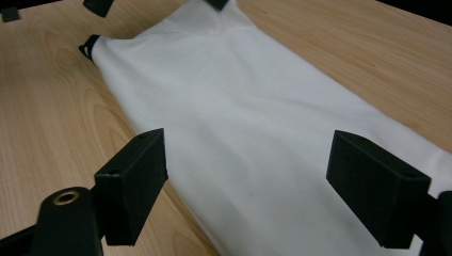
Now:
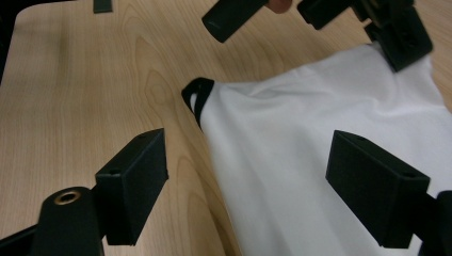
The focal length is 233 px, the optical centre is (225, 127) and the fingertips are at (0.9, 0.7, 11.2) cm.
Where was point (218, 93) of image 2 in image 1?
[104, 42]
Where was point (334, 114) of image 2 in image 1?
[191, 42]
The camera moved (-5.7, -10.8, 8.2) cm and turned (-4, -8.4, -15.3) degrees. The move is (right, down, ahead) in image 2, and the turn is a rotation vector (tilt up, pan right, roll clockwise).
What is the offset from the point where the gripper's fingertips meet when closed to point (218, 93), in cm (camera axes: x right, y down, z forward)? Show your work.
Same point in image 1: (104, 42)
Lens distortion: small
Without the rotation = (104, 42) rotated by (4, 8.4, 15.3) degrees = (169, 4)
Disparity in y = 4 - 93 = -89 px
Pixels from centre = 4 - 127 = -123 px
Depth = (focal length · move down - pixels from centre · move ahead) / disparity = (233 · (-10.8) - (-123) · 8.2) / (-89) = (-2516.4 - (-1008.6)) / (-89) = -1507.8 / (-89) = 16.9 cm
Right of the camera = (x - centre x) · depth / focal length = (218 - 225) · 16.9 / 233 = -0.5 cm
Down from the camera = (y - centre y) · depth / focal length = (93 - 127) · 16.9 / 233 = -2.5 cm
Offset = (right, down, depth) - fingertips = (-0.5, -2.5, 16.9) - (0.9, 0.7, 11.2) = (-1.4, -3.2, 5.7) cm
Between the fingers? no
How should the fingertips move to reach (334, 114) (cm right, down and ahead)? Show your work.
Same point in image 1: (191, 42)
Lens distortion: small
Without the rotation = (191, 42) rotated by (4, 8.4, 15.3) degrees = (251, 22)
Disparity in y = 22 - 114 = -92 px
Pixels from centre = 22 - 127 = -105 px
Depth = (focal length · move down - pixels from centre · move ahead) / disparity = (233 · (-10.8) - (-105) · 8.2) / (-92) = (-2516.4 - (-861)) / (-92) = -1655.4 / (-92) = 18.0 cm
Right of the camera = (x - centre x) · depth / focal length = (334 - 225) · 18.0 / 233 = 8.4 cm
Down from the camera = (y - centre y) · depth / focal length = (114 - 127) · 18.0 / 233 = -1.0 cm
Offset = (right, down, depth) - fingertips = (8.4, -1.0, 18.0) - (0.9, 0.7, 11.2) = (7.5, -1.7, 6.8) cm
Between the fingers? no
